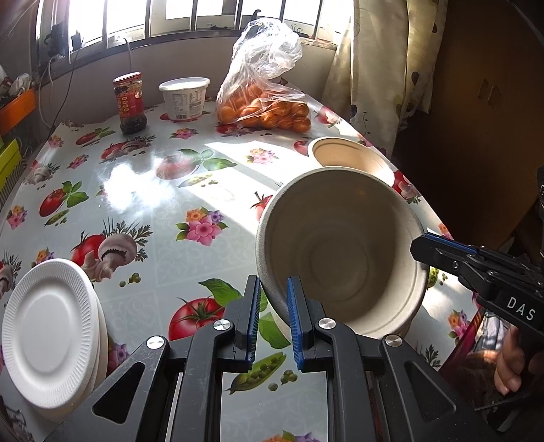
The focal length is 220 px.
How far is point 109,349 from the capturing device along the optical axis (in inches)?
5.17

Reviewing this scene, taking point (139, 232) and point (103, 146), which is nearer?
point (139, 232)

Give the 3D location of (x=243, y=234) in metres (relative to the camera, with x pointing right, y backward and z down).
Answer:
(-0.032, -0.242, 0.015)

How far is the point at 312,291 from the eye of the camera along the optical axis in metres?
0.17

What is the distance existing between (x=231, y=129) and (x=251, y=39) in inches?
7.94

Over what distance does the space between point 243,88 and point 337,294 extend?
421 mm

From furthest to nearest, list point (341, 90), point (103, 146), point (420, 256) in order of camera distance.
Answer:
point (341, 90) → point (103, 146) → point (420, 256)

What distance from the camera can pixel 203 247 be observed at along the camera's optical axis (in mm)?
222

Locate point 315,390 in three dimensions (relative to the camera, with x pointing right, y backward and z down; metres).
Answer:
(0.036, -0.139, 0.142)

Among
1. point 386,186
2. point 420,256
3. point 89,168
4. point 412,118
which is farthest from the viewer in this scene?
point 412,118

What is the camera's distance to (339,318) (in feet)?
0.51

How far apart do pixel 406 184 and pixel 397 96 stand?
0.33 meters

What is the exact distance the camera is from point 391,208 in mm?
162

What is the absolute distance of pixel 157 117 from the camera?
0.45 metres

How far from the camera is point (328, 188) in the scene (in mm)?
171

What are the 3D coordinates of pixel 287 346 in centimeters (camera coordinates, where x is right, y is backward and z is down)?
(1.4, -16.6, 10.8)

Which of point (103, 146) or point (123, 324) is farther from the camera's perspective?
point (103, 146)

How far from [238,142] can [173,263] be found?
25.7 centimetres

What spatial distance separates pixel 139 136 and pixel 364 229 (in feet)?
1.48

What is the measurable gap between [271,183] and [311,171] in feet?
0.49

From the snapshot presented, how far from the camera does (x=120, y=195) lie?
258 millimetres

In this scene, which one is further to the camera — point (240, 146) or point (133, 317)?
point (240, 146)

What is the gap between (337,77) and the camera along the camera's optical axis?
629mm
